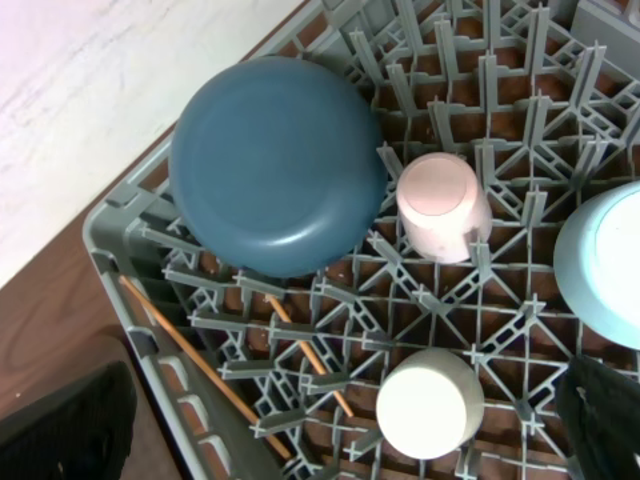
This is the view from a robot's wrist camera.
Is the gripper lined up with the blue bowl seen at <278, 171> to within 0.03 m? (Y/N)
N
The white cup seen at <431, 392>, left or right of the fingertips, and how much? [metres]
right: 0.057 m
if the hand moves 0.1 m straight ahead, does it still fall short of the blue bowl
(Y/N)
Y
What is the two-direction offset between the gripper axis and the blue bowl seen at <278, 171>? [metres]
left: 0.052 m, down: 0.025 m
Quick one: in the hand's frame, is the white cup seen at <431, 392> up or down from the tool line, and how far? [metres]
down: 0.131 m
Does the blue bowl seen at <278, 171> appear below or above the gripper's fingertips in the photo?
above
